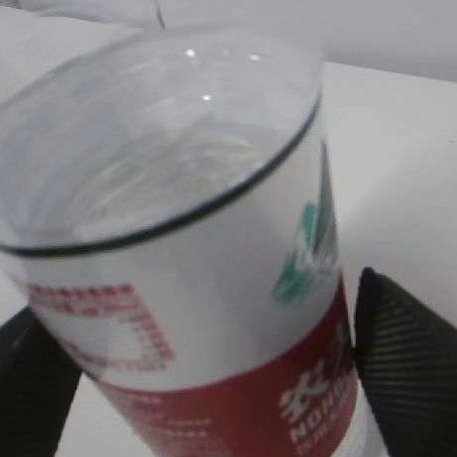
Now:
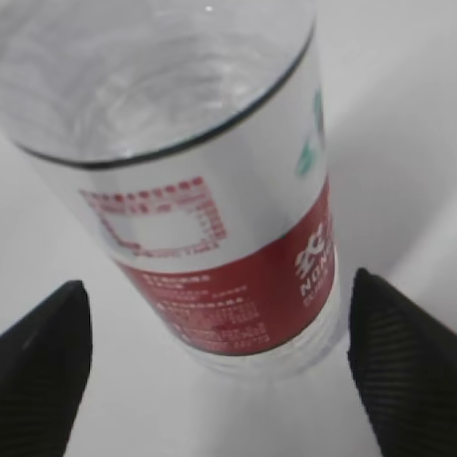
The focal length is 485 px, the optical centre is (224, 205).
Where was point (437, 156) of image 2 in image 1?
out of view
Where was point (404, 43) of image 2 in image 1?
[408, 141]
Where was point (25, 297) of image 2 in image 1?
out of view
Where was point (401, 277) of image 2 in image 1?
hidden
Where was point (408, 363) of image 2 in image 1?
on the gripper
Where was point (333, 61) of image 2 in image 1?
[337, 160]
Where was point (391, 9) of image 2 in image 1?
[391, 110]
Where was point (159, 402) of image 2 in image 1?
out of view
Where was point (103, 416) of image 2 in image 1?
out of view
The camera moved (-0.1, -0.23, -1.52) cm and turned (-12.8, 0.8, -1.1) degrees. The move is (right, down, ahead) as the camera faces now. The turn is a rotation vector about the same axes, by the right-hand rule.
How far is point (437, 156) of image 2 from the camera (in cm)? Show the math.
Match in image 1: out of view, so can't triangulate
Depth: about 21.3 cm
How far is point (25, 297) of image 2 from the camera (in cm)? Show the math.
Match in image 1: out of view, so can't triangulate
Depth: about 21.7 cm
